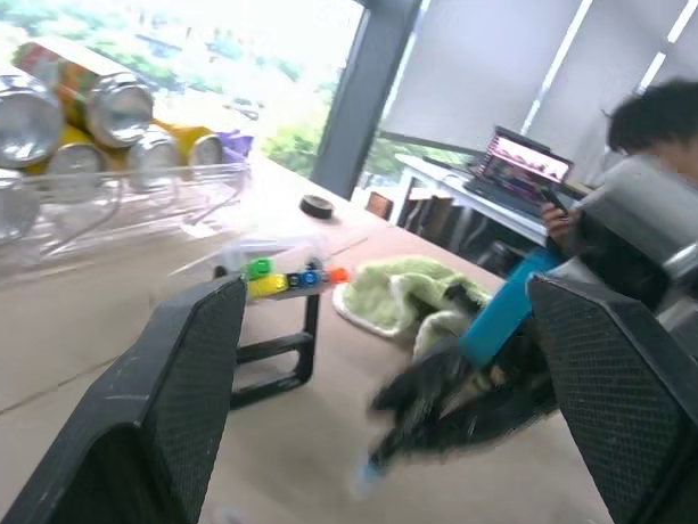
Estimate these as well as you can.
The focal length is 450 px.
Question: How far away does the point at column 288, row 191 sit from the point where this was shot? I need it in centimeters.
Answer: 70.6 cm

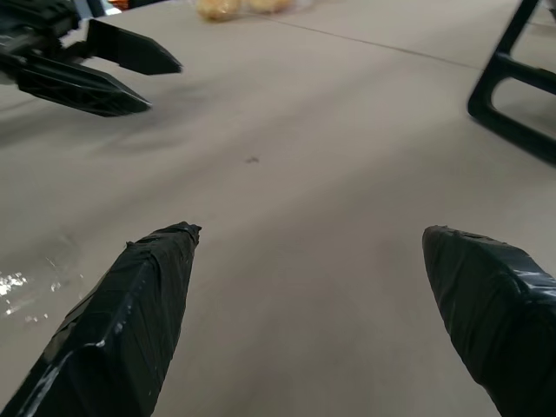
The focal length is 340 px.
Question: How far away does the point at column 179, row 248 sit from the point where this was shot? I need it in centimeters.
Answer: 8.6 cm

